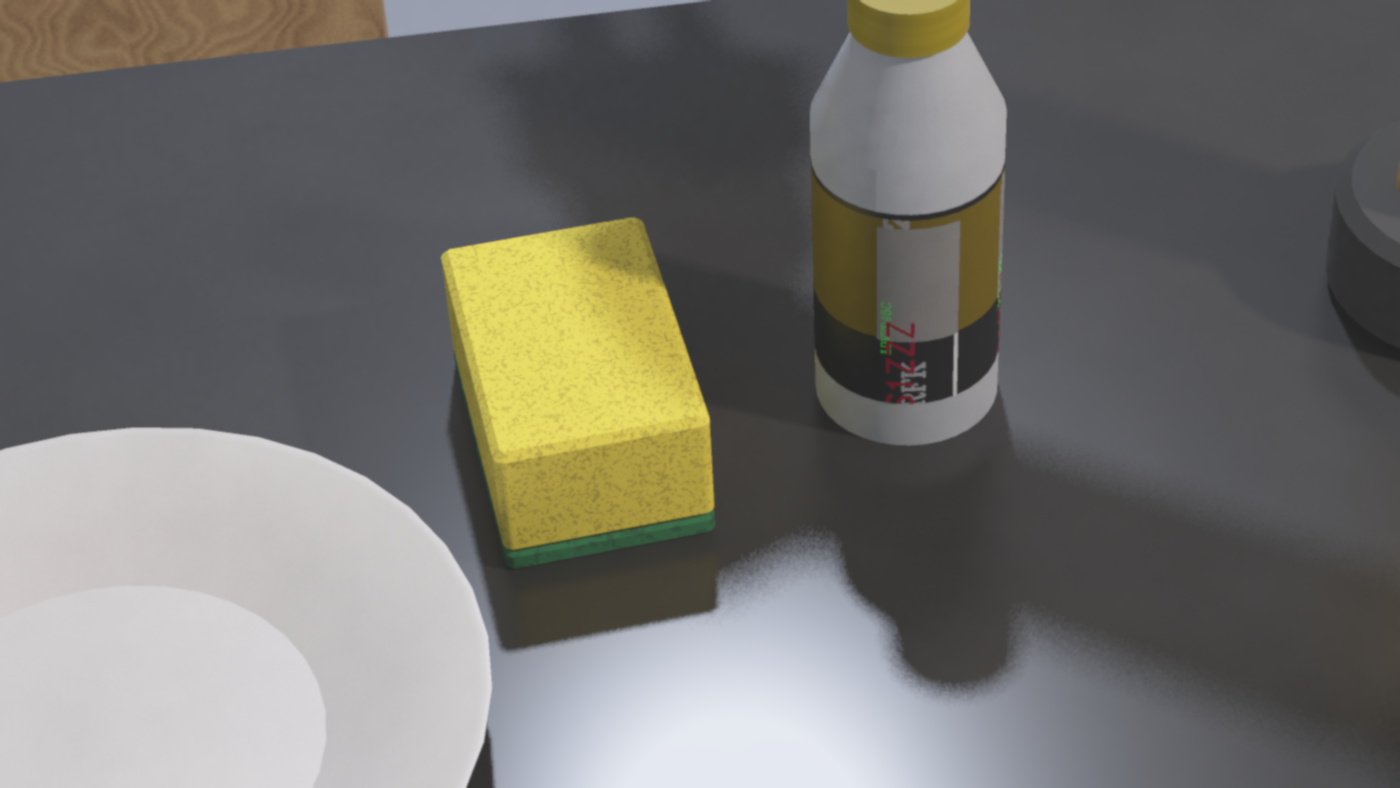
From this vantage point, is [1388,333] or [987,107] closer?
[987,107]

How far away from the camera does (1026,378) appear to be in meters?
0.827

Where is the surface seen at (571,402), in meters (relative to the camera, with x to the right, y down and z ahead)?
(-0.033, 0.002, 0.767)

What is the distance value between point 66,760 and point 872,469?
22.2 centimetres

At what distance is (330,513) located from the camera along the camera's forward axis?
2.546 feet

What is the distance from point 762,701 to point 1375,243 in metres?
0.213

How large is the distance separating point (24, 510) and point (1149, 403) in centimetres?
30.0

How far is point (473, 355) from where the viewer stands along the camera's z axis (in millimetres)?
782

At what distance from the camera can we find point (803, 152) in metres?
0.904

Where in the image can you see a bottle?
(907,224)

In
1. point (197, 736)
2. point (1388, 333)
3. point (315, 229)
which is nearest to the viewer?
point (197, 736)

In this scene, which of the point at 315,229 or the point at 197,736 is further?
the point at 315,229

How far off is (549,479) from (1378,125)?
0.296m

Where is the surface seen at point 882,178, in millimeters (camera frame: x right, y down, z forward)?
(45, -53, 749)

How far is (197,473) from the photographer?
0.789 metres

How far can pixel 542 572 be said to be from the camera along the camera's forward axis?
2.559 feet

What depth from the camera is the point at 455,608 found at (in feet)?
2.445

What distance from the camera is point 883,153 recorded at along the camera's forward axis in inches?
29.36
